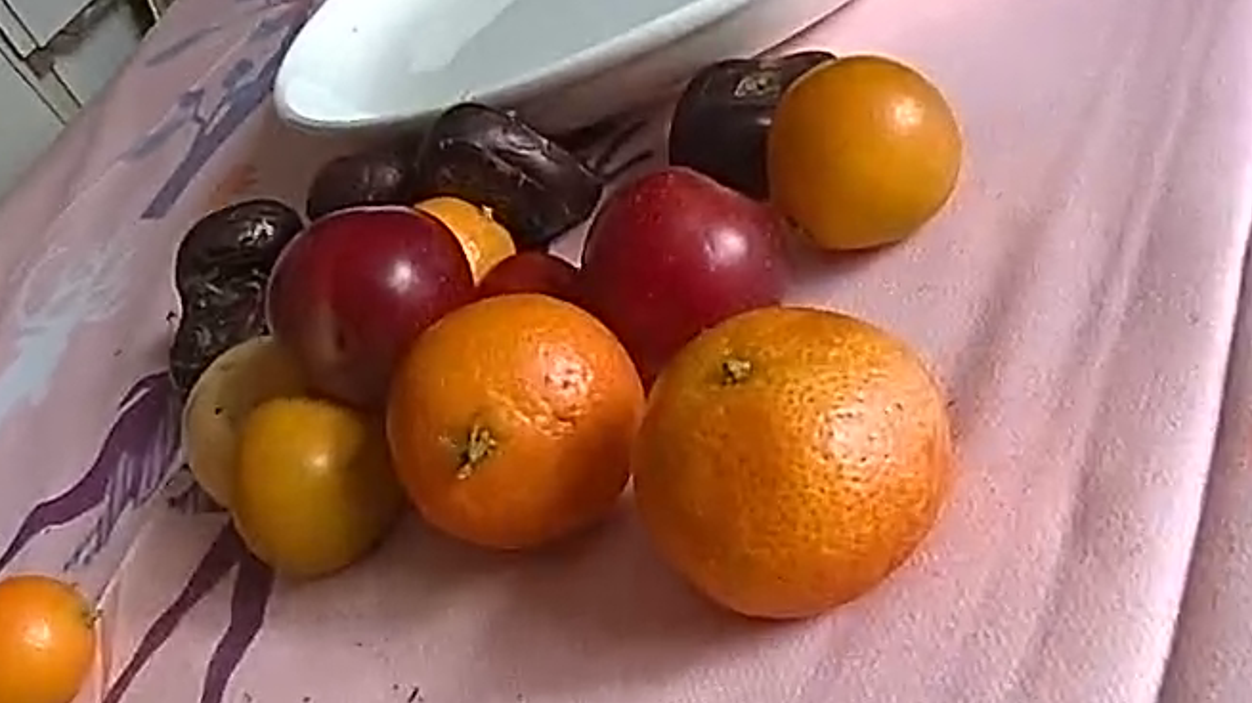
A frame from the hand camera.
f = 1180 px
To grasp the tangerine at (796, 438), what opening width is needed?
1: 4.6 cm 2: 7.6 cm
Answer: 1
